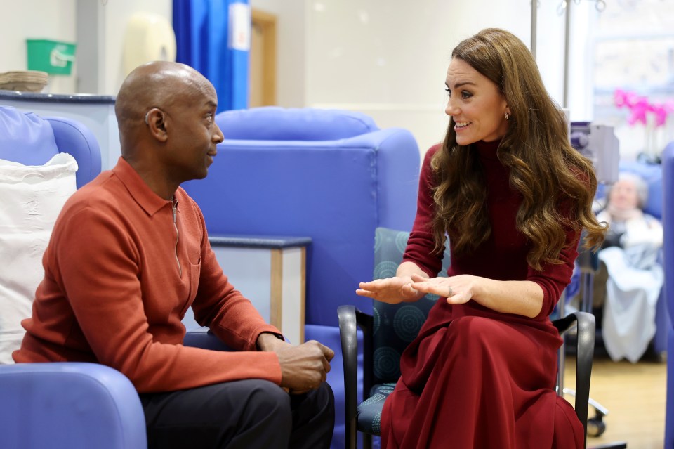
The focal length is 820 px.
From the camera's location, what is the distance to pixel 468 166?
2.15 m

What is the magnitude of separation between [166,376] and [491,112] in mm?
1042

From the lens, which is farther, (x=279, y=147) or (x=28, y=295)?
(x=279, y=147)

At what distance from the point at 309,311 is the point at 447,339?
1.12 meters

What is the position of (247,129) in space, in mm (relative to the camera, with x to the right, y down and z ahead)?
(-336, -355, 3057)

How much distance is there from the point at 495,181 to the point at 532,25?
4.64 feet

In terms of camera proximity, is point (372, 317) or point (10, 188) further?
point (372, 317)

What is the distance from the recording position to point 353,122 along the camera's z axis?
2961 mm

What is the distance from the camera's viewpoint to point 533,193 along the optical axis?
1.99 meters

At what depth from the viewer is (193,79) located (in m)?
1.64

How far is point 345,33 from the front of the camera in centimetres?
604

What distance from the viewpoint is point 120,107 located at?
1622 mm

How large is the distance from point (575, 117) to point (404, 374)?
520cm

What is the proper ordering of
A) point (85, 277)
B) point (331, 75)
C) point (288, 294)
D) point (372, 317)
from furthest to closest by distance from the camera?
point (331, 75) > point (288, 294) > point (372, 317) > point (85, 277)

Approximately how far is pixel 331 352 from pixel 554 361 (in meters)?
0.61

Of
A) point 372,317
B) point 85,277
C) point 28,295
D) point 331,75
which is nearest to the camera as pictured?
point 85,277

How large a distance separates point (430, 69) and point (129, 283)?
497 cm

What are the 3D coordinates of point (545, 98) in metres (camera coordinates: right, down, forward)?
(0.53, -0.32, 2.06)

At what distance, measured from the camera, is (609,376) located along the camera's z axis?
4406 mm

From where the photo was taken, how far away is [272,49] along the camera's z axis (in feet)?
23.8

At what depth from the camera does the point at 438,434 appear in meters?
1.78

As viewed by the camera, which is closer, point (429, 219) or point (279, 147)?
point (429, 219)

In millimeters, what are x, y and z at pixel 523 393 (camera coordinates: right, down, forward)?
(420, 380, 1838)
